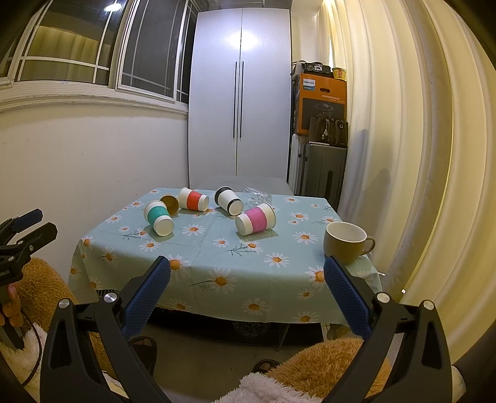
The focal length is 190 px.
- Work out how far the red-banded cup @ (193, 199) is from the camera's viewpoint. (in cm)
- roughly 60.4 cm
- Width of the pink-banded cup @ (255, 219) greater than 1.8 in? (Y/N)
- Y
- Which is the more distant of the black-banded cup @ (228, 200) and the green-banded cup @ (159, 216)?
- the black-banded cup
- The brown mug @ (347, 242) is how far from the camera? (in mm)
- roughly 342 mm
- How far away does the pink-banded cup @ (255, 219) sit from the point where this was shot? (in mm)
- roughly 481 mm
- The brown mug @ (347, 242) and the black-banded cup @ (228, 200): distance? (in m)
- roughly 0.375 m
